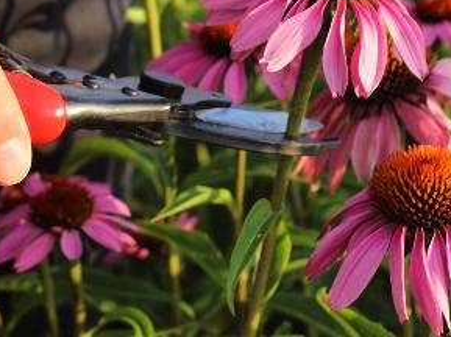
The distance between the camera and the pruning shears at 147,109 comes out to 62.8 centimeters.
